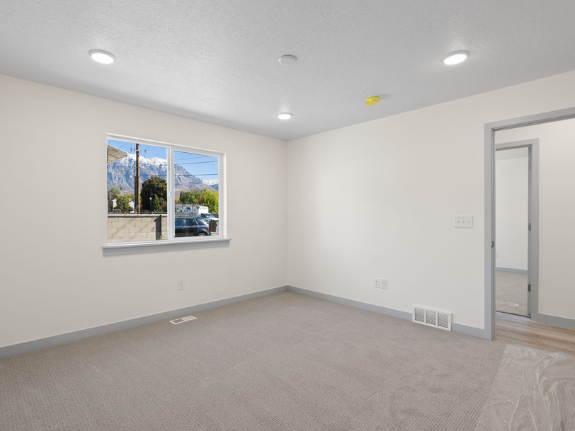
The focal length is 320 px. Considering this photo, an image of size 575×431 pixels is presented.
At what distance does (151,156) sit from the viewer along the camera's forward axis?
3.87m

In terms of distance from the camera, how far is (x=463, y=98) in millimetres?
3513

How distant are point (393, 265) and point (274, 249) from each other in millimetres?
1890

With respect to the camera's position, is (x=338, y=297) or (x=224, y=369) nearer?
(x=224, y=369)

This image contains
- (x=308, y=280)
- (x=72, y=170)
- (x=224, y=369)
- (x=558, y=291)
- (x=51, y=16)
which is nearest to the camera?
(x=51, y=16)

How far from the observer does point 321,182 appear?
4897 mm

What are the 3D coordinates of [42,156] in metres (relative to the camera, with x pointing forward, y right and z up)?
(2.94, -2.29, 0.55)

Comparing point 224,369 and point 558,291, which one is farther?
point 558,291

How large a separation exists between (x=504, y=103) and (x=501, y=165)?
458 cm

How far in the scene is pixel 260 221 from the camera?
496cm

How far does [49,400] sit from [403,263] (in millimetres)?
3603

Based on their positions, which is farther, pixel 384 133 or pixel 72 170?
pixel 384 133

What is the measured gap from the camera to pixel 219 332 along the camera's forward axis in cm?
341

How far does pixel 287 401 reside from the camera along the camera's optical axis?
217 centimetres

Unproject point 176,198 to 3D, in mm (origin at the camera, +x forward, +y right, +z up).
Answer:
(4113, -1431, 218)

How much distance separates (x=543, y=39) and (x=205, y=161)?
11.9 feet

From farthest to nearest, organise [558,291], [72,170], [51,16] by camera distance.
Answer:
[558,291] → [72,170] → [51,16]

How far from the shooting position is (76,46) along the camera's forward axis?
229cm

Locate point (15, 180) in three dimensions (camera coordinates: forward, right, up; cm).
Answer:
(279, -242, 31)

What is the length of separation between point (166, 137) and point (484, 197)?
3.57 metres

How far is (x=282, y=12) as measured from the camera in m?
1.99

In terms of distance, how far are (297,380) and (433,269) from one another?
2.13 m

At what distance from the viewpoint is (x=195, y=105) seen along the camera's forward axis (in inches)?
141
